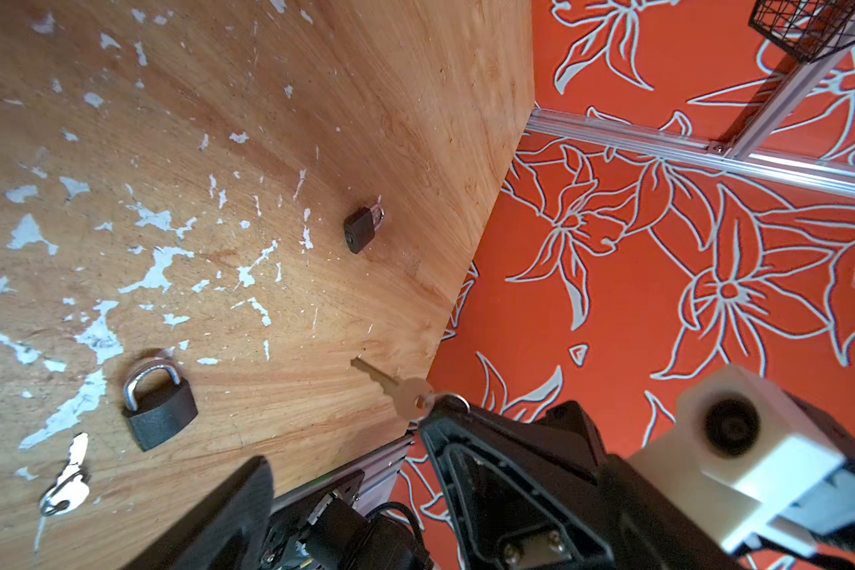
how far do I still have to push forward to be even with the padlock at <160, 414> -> 8.3 centimeters
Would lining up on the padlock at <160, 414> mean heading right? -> no
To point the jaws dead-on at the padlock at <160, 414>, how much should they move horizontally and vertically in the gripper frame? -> 15.8 centimeters to the left and 6.7 centimeters down
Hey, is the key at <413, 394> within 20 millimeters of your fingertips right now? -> no
